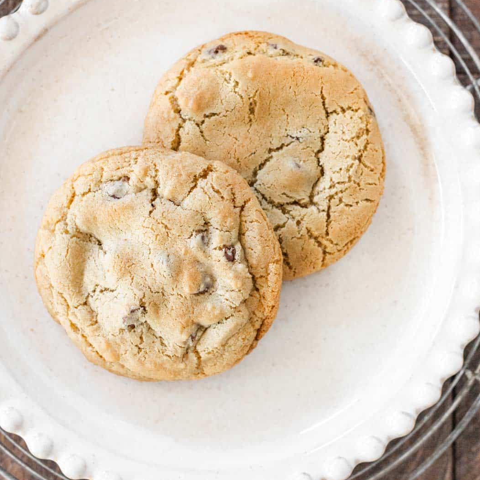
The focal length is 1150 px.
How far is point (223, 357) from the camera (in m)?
0.47
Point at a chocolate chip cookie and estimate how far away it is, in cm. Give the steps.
Pixel: (159, 264)
Endpoints: (48, 204), (270, 323)
Apparent span = sqrt((270 - 48)^2 + (323 - 204)^2) = 252 px
Physical span ≈ 10.0 cm
Distance = focal length * physical span / apparent span = 1150 * 10.0 / 252 = 45.6 cm
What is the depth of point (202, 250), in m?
0.45
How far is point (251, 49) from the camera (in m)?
0.48
